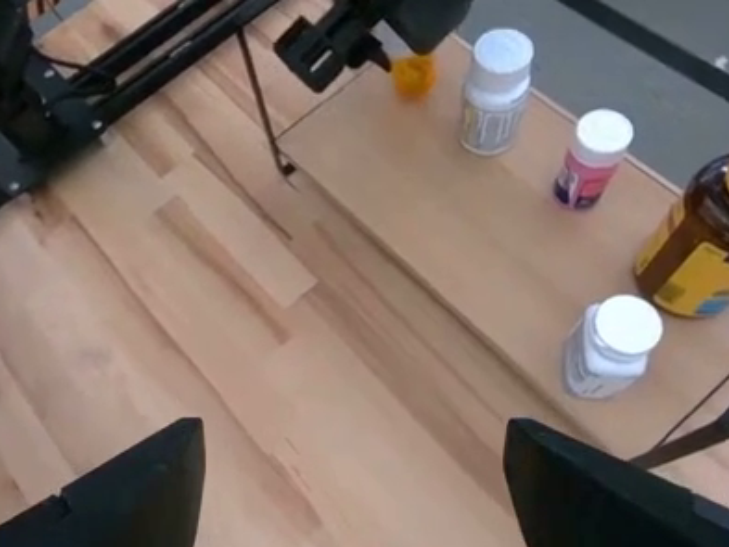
Input: In this wrist-cam shot, is the pink-labelled bottle near (592,156) on the left or the right side of the fingers?
Output: right
Input: Is it an upward or downward move in the gripper's image to point at the pink-labelled bottle near (592,156)?
Output: up
Input: How far forward along the tool axis does the pink-labelled bottle near (592,156) sit relative to the gripper's fingertips (centimeters)? Number only.
Output: 35.2
